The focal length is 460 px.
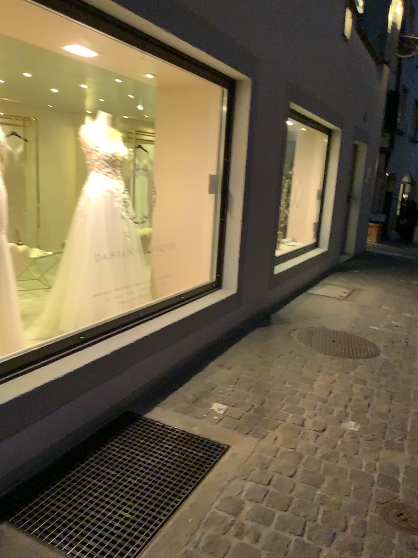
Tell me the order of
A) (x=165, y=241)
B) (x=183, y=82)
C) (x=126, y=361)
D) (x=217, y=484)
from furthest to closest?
(x=165, y=241)
(x=183, y=82)
(x=126, y=361)
(x=217, y=484)

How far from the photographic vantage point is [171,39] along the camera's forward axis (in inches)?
102

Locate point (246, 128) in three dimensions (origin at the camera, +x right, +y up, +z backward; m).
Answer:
(0.30, 1.14, -3.66)

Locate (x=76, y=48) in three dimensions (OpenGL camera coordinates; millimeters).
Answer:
(-754, 1284, -2635)

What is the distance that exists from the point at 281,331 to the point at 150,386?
158cm

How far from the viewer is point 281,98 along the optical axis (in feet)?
13.6

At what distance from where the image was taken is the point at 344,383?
3102 mm

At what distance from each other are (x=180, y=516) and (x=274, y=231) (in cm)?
301

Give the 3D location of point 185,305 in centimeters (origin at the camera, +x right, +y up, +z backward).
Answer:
(-17, -23, -335)

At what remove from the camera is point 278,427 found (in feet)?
8.24

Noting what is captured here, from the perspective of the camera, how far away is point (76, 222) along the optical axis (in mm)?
3484

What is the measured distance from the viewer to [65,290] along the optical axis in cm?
351

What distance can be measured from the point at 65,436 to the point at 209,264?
208cm

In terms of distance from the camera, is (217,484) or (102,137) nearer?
(217,484)

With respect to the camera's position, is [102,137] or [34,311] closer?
[102,137]

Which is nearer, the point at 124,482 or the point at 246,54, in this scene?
the point at 124,482

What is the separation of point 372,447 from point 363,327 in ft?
6.84

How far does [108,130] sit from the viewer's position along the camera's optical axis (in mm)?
3408

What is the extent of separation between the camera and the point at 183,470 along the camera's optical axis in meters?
2.09

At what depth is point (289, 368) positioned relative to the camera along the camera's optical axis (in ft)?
10.8

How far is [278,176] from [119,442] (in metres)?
2.91

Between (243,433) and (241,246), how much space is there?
1812mm

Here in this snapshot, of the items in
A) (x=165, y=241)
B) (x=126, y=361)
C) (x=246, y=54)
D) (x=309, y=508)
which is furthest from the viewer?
(x=165, y=241)
